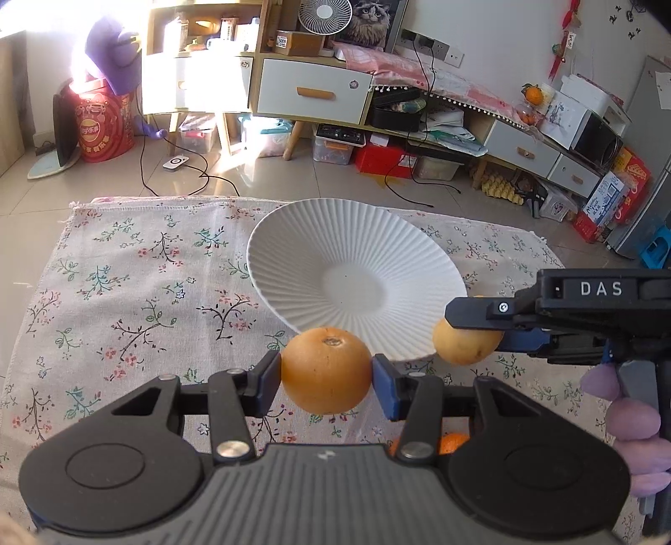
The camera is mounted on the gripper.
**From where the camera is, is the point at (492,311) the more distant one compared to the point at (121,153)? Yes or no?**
No

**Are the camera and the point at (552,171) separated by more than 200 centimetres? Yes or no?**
No

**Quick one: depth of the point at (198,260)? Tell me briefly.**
Somewhere near 29.8 centimetres.

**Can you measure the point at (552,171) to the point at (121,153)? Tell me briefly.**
Approximately 196.7 centimetres.

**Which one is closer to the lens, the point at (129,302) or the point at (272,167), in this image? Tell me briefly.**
I'd say the point at (129,302).

